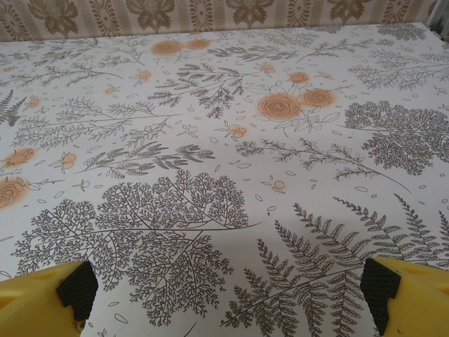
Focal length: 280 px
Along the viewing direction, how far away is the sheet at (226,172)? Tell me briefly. It's about 8.4 inches away.
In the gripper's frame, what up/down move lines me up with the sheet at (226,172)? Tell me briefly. It's 0.9 inches down.
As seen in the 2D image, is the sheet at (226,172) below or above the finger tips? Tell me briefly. In the 2D image, the sheet at (226,172) is above the finger tips.
